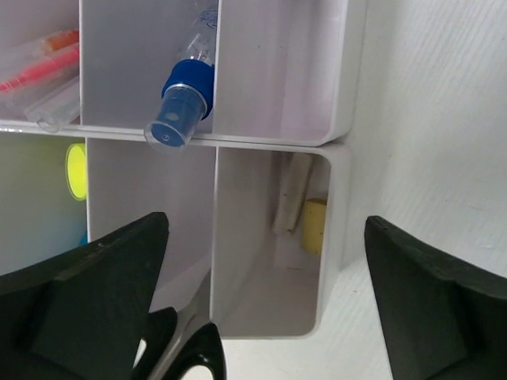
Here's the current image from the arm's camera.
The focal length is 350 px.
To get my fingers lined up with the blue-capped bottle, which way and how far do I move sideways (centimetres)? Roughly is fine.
3 centimetres left
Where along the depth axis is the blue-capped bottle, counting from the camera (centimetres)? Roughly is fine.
14 centimetres
